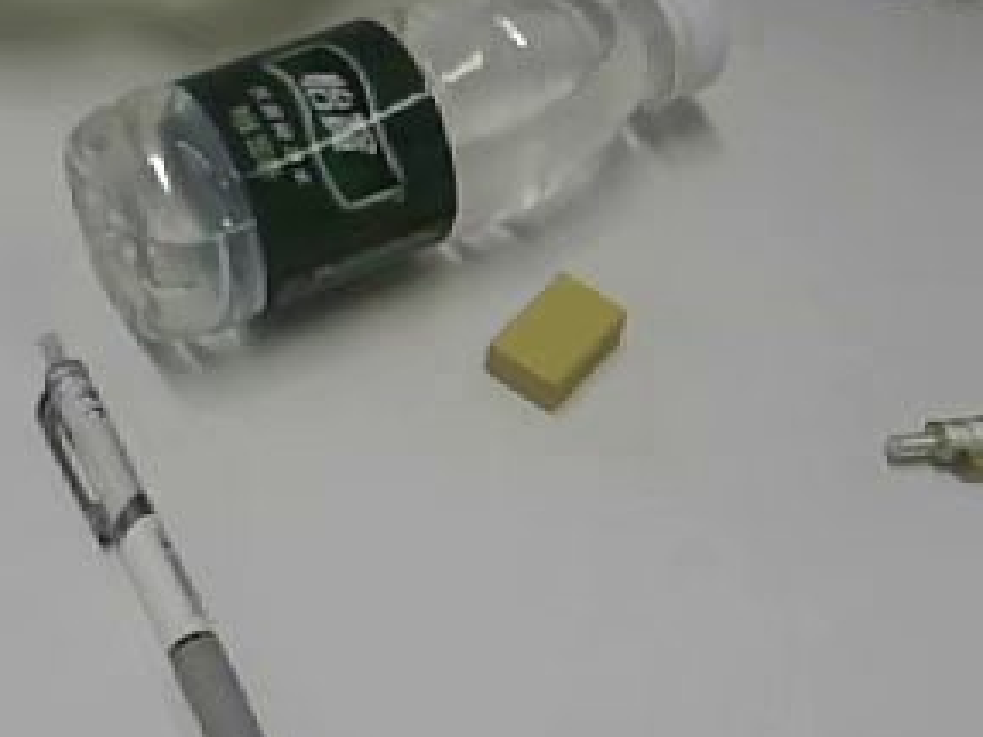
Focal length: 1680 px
A person stands opposite the camera, facing it. Is 'reach right from the bottle at (368, 138)' the right advice for getting the eraser?
a) no b) yes

a)

The gripper is over the eraser and must go to the bottle at (368, 138). Which way across the image should it move, right or left?
a) left b) right

a)

If a loop walks image rows from top to bottom, which of the bottle at (368, 138) or the eraser does it hit last?
a) the eraser b) the bottle

a)

Zoomed in at the top of this image and scrolling down, which of the eraser or the bottle at (368, 138) comes into view first?
a) the eraser b) the bottle

b)

